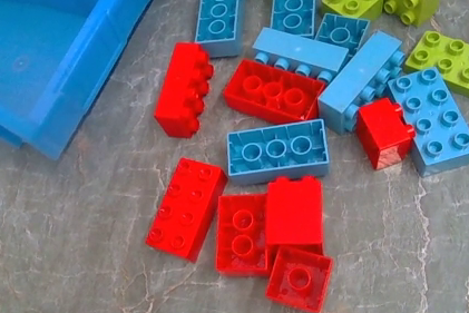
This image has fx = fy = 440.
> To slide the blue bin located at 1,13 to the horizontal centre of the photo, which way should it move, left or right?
right
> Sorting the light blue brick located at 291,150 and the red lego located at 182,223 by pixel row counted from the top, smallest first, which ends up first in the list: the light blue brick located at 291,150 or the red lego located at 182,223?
the light blue brick
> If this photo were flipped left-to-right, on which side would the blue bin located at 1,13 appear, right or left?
right
